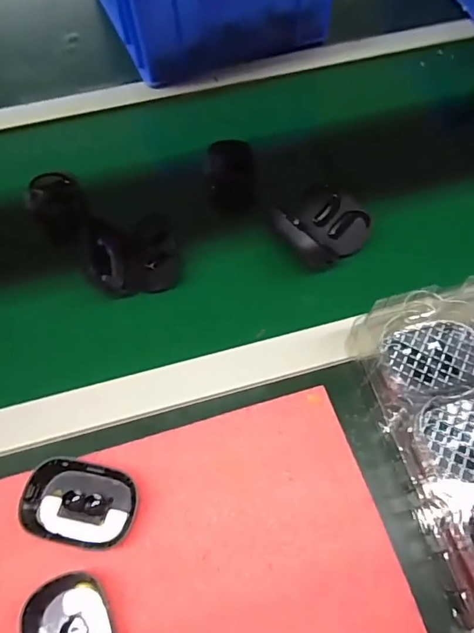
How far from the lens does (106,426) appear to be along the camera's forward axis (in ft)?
1.362

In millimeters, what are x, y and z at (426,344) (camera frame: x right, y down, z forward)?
(164, 24, 401)

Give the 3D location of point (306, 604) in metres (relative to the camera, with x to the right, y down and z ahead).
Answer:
(0.049, 0.204, 0.329)

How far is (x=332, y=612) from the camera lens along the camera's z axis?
0.325 m

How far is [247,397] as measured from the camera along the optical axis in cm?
42.5

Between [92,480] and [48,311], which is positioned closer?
[92,480]

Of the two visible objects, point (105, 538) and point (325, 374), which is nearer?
point (105, 538)

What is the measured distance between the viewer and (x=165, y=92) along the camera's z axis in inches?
25.70

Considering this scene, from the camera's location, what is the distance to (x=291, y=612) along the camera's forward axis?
1.073ft

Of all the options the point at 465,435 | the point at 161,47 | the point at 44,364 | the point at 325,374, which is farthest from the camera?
the point at 161,47

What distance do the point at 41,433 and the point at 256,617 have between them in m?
0.231

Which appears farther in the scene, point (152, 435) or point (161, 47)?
point (161, 47)

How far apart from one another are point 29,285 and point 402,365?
396mm

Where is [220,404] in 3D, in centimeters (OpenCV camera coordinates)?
(-1.5, 8.0, 42.3)

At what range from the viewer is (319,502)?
1.189 feet

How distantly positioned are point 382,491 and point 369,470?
0.018 meters

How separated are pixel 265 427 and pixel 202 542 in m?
0.101

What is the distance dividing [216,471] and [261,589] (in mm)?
90

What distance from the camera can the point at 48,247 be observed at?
1.707 feet

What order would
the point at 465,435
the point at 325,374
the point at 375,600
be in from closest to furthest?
the point at 375,600, the point at 465,435, the point at 325,374

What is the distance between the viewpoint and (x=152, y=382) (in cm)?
42.6

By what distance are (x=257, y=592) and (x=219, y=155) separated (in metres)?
0.434

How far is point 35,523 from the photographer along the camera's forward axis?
1.165 ft
